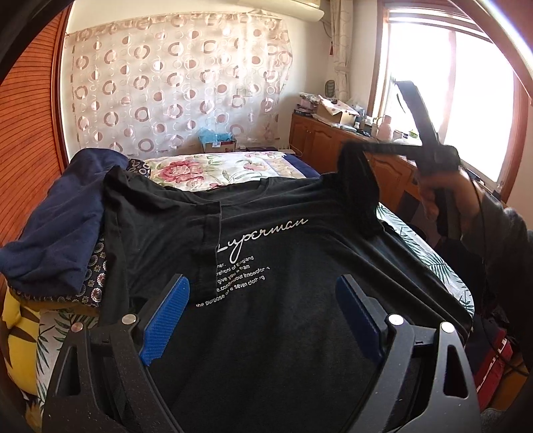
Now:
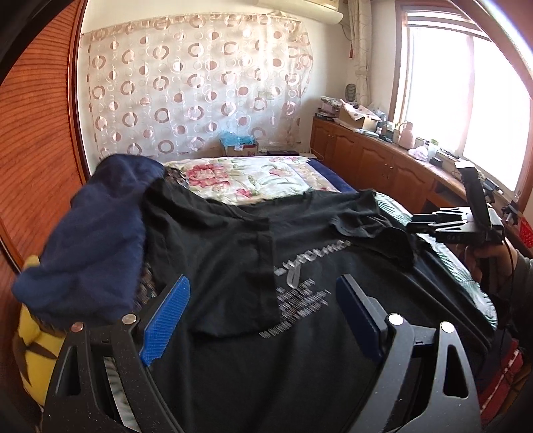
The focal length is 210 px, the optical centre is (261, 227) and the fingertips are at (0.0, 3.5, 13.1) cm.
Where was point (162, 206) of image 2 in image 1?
[118, 190]
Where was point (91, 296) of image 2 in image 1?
[53, 263]
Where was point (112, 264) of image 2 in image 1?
[73, 237]
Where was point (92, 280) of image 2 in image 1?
[56, 250]
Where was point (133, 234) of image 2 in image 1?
[92, 213]
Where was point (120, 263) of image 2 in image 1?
[79, 236]
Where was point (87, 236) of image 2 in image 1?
[56, 217]
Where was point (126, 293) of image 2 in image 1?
[80, 259]
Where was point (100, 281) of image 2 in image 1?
[62, 251]
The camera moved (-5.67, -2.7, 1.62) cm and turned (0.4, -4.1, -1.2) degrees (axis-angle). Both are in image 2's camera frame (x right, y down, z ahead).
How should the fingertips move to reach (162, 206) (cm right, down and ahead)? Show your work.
Match in image 1: (118, 190)
Lens distortion: too large to triangulate
Depth by eye: about 22.9 cm
Right of the camera: about -11.8 cm
Down from the camera: about -2.6 cm
From the fingertips = (right, down, depth) - fingertips = (-11.8, -2.6, 22.9) - (0.0, 3.5, 13.1) = (-11.8, -6.1, 9.8) cm
Between the fingers? no
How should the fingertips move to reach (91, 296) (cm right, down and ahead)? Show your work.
Match in image 1: (53, 263)
Lens distortion: too large to triangulate
Depth by eye: about 13.2 cm
Right of the camera: about -15.1 cm
Down from the camera: about 6.1 cm
From the fingertips = (right, down, depth) - fingertips = (-15.1, 6.1, 13.2) - (0.0, 3.5, 13.1) = (-15.1, 2.6, 0.1) cm
Between the fingers? no
